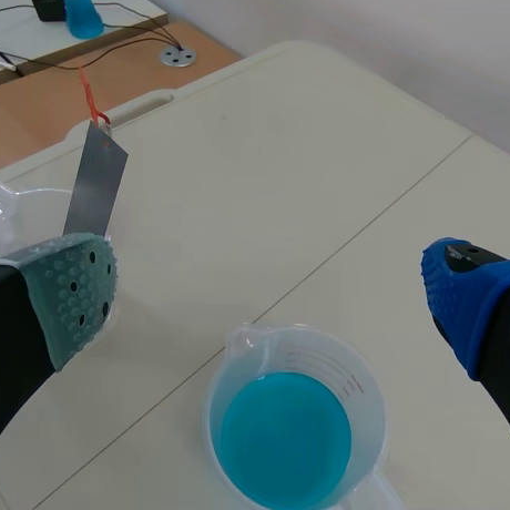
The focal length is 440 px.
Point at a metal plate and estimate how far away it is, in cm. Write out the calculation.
Location: (171, 55)
Opposite edges: (160, 54), (195, 59)
Span in the image = sqrt((195 - 160)^2 + (59 - 54)^2) = 35 px
Physical span: about 7.3 cm
Depth = focal length * physical span / span in the image = 440 * 7.3 / 35 = 91.8 cm
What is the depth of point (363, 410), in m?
0.245
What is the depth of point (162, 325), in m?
0.321
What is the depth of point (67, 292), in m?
0.099
